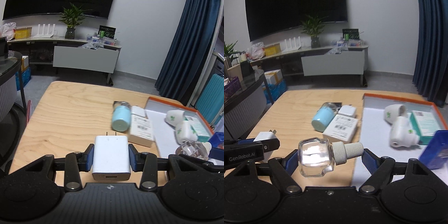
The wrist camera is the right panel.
* **pixel column 312, row 151 observed depth:** 11.8 centimeters
* **lens-to-pixel column 397, row 155 distance:** 23.7 centimeters
* **distance from camera to pixel column 237, row 94:** 44.0 centimeters
* **pixel column 429, row 87 camera distance:** 110.4 centimeters
* **farther item, pixel column 292, row 30 vs pixel column 395, row 155:** pixel column 292, row 30
* **depth at pixel column 349, row 172:** 22.0 centimeters
* **measured distance pixel column 312, row 151 to pixel column 292, row 30:** 174.4 centimeters
